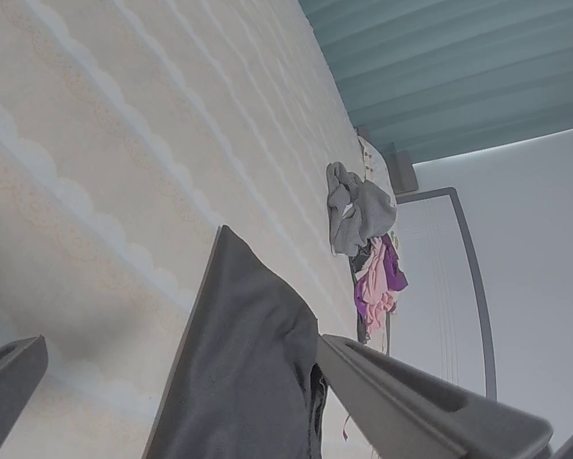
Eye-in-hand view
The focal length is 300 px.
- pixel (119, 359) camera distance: 14.6 centimetres
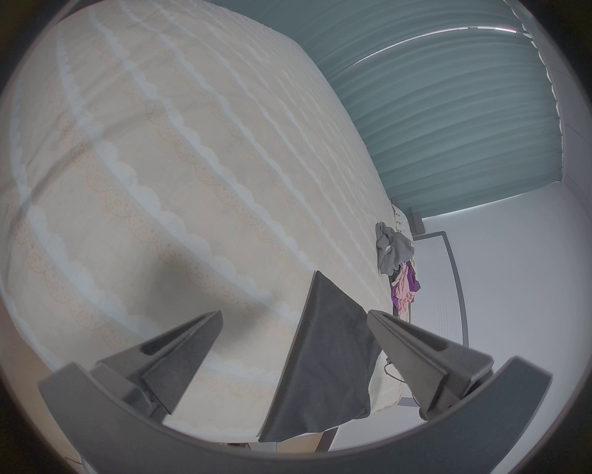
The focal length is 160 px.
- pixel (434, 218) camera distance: 142.8 centimetres
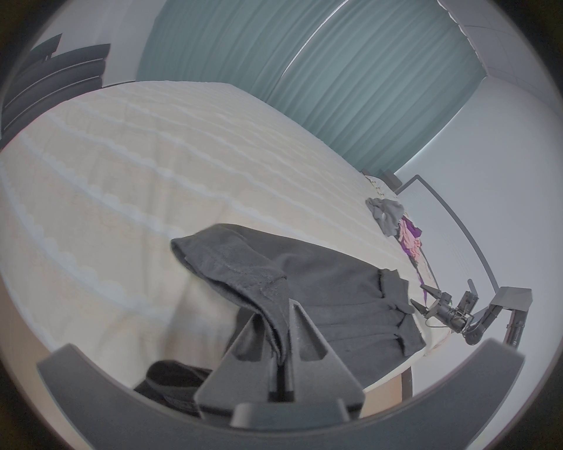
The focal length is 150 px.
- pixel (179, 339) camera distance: 8.9 centimetres
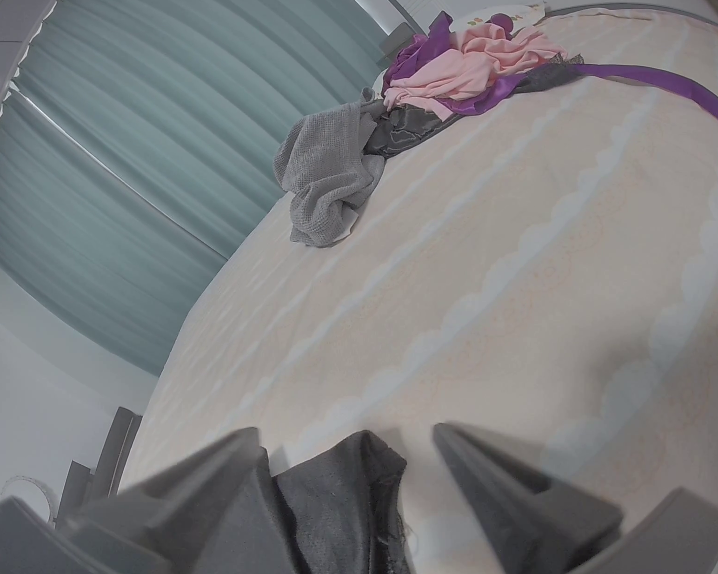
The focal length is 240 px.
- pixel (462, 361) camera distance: 10.3 centimetres
